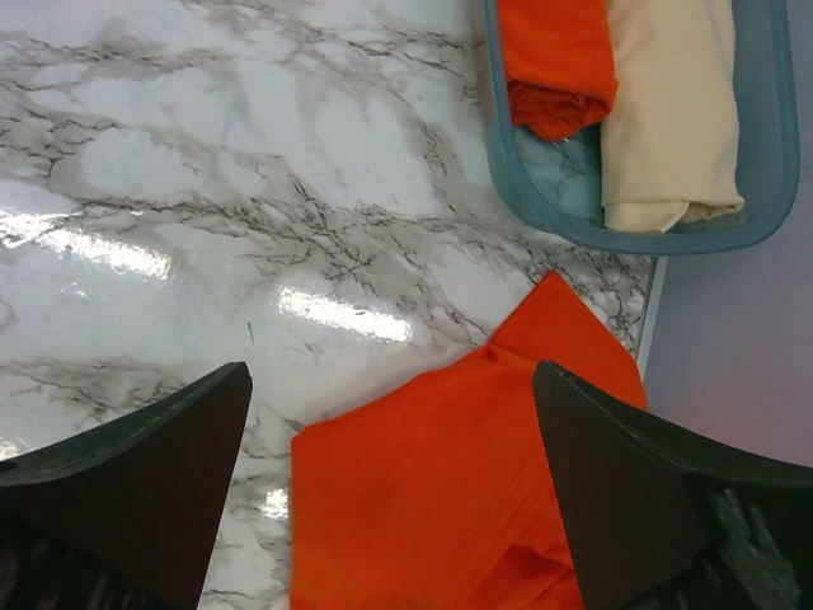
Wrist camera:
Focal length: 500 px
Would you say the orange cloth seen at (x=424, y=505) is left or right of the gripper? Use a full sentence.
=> With the gripper as reference, the orange cloth seen at (x=424, y=505) sits to the right.
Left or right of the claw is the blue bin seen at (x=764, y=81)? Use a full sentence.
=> For alignment with the blue bin, the direction of travel is right.
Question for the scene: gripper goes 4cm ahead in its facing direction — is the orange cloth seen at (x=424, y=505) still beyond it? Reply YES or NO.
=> NO.
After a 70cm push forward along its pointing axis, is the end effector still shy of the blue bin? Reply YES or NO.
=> NO.
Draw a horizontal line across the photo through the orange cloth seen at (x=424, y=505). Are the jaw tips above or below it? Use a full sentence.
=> The jaw tips appear above the orange cloth seen at (x=424, y=505) in the photo.
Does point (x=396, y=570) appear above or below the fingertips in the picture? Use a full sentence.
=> Point (x=396, y=570) appears below the fingertips in the picture.
